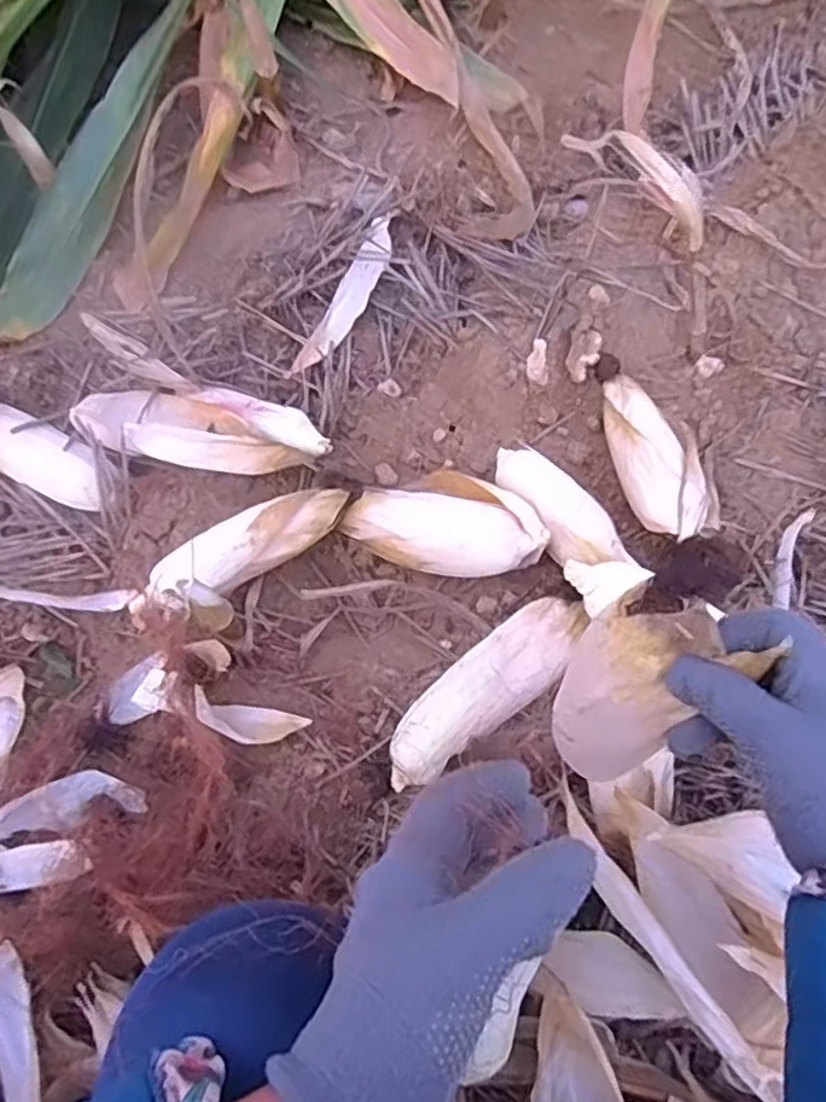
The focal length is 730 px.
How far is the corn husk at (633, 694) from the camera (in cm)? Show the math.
Opposite edges: (572, 651), (788, 649)
Physical size ~ 11.5 cm
Apparent size = sqrt((788 - 572)**2 + (651 - 649)**2) = 216 px
Distance from the camera = focal length * physical size / apparent size = 730 * 11.5 / 216 = 38.9 cm
